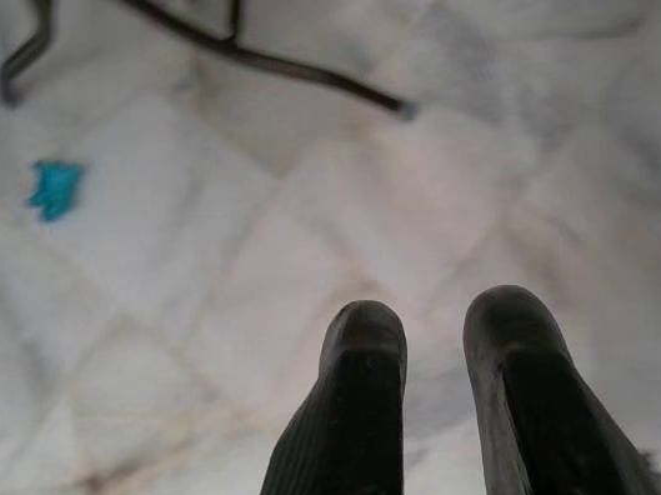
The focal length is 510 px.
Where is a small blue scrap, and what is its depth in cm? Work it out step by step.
Pixel: (56, 178)
Endpoints: (51, 221), (59, 162)
Apparent size = √((59 − 51)² + (221 − 162)²) = 60 px
Real size ≈ 9.9 cm
Depth = focal length × real size / apparent size = 510 × 9.9 / 60 = 84.2 cm
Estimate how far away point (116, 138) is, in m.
0.826
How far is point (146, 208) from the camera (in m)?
0.809
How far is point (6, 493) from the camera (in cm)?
78.9
